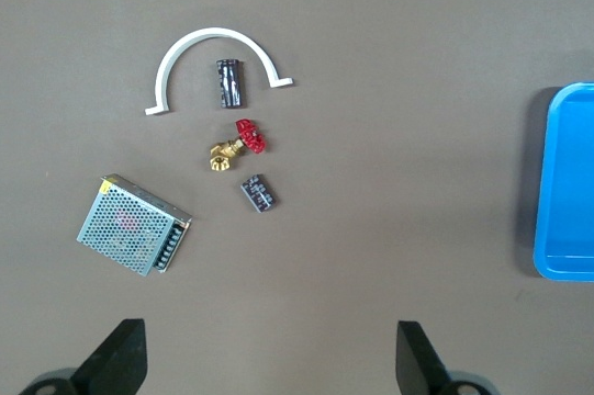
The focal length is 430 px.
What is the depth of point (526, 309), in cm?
61.6
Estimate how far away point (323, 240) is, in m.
0.612
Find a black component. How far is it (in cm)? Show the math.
Pixel: (230, 75)
Opposite edges: (228, 59), (229, 107)
Apparent size = √((229 − 228)² + (107 − 59)²) = 48 px
Real size ≈ 6.2 cm
Distance from the camera = focal length × real size ÷ apparent size = 430 × 6.2 ÷ 48 = 55.5 cm
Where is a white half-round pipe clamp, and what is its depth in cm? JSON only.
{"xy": [186, 42], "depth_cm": 55.4}
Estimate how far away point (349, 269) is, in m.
0.618
